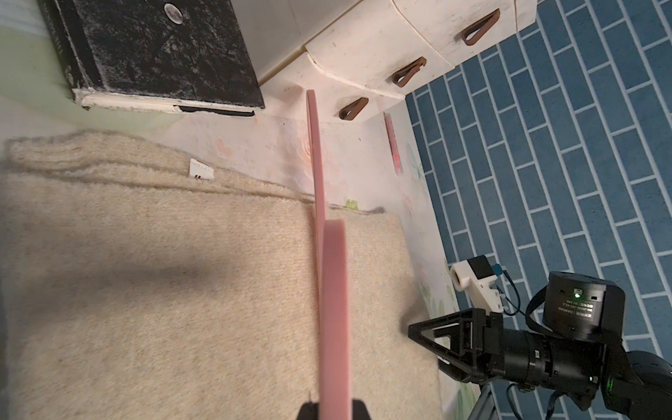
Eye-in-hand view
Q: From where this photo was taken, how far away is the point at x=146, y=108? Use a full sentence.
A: The distance between the lens and the point at x=146, y=108 is 22.8 centimeters.
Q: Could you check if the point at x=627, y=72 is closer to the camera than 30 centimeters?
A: no
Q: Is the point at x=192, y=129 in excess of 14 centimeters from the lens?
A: yes
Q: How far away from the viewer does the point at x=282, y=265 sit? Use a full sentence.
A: The camera sees the point at x=282, y=265 at a depth of 26.9 centimeters.
